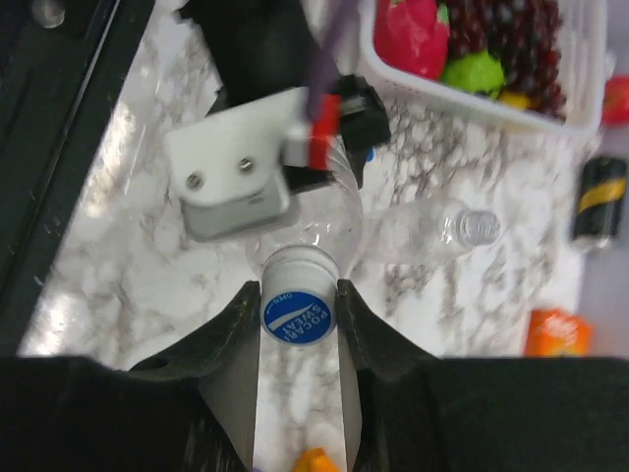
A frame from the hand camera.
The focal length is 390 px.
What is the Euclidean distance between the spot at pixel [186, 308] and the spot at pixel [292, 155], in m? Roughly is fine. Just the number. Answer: 0.34
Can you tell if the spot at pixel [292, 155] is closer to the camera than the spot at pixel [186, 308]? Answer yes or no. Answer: Yes.
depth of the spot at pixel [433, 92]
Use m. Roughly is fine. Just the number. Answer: 0.41
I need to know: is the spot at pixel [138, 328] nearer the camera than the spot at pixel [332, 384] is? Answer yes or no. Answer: Yes.
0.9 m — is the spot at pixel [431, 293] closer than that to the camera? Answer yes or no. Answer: Yes.
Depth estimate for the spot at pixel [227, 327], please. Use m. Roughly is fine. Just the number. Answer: 0.10
